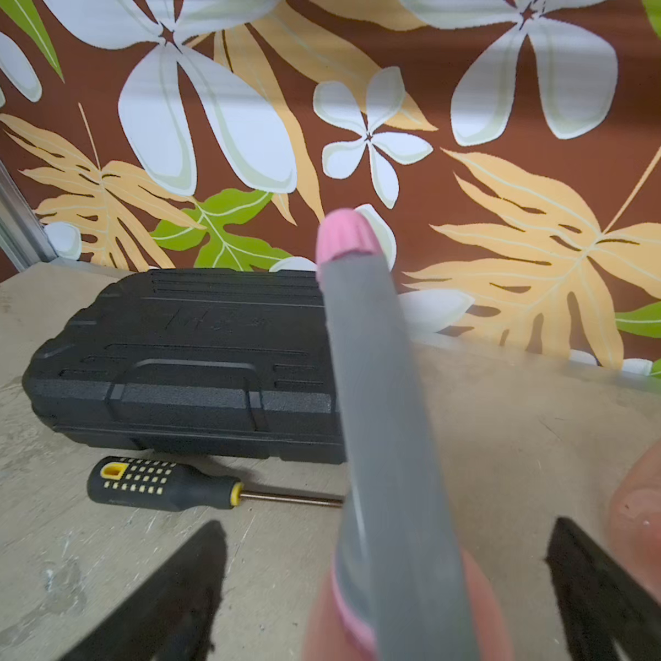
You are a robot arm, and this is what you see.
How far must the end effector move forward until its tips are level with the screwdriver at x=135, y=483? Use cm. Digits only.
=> 10
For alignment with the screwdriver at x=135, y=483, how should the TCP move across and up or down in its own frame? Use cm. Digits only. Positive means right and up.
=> -16, -9
